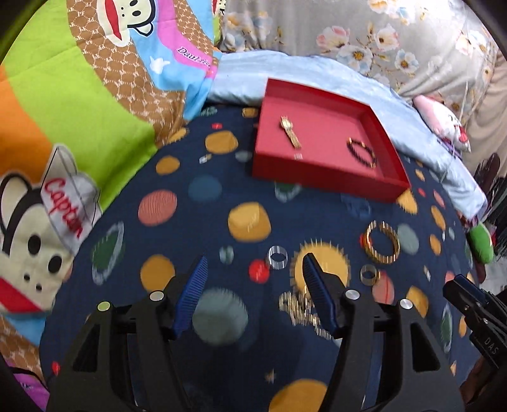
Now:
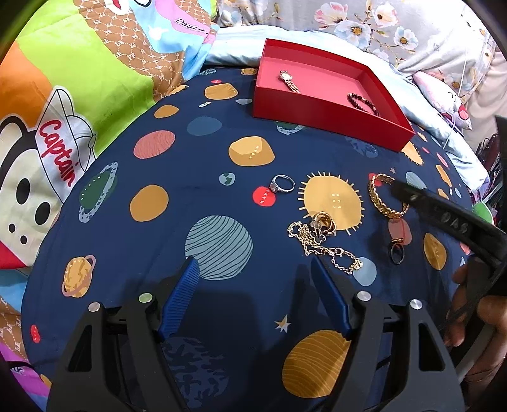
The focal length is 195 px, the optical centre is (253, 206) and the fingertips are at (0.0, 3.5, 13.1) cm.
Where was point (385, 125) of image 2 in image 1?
[380, 184]
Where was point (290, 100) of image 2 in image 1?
[288, 166]
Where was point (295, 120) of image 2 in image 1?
[293, 182]
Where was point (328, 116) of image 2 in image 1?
[325, 178]
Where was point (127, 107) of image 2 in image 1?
[129, 159]
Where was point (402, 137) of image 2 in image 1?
[398, 190]
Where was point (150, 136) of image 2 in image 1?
[153, 196]
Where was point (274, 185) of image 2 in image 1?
[269, 259]
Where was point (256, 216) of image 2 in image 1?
[251, 293]
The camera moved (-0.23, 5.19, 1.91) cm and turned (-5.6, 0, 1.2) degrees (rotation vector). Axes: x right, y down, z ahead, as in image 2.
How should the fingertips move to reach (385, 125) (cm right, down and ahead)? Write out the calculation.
In image 1: (380, 184)
Lens distortion: too large to triangulate
Depth by eye ≈ 20.1 cm
Right of the camera ≈ 17.7 cm
Down from the camera ≈ -10.8 cm
Offset = (right, down, depth) - fingertips = (17.7, -10.8, 20.1) - (0.0, 3.5, 13.1) = (17.7, -14.3, 7.0) cm
Would the fingertips close on that exact spot? no
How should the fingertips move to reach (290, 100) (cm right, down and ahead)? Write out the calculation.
In image 1: (288, 166)
Lens distortion: too large to triangulate
Depth by eye ≈ 20.1 cm
Right of the camera ≈ 4.3 cm
Down from the camera ≈ -12.3 cm
Offset = (right, down, depth) - fingertips = (4.3, -12.3, 20.1) - (0.0, 3.5, 13.1) = (4.3, -15.8, 7.0) cm
Would the fingertips close on that exact spot? no
